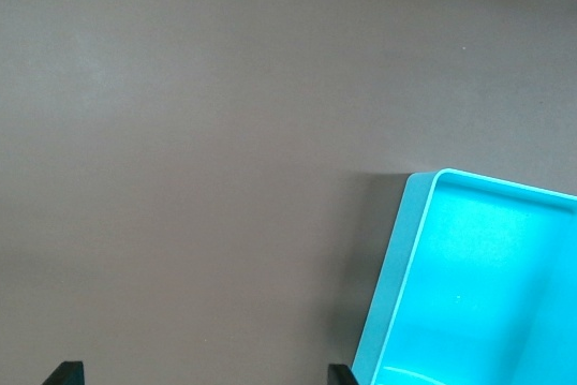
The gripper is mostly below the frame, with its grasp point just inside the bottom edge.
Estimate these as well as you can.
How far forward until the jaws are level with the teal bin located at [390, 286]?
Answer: I'd say 31.6 cm.
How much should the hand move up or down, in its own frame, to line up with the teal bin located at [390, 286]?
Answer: It's 5.3 cm down in the gripper's frame.
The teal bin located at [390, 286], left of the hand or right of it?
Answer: Right, no doubt.
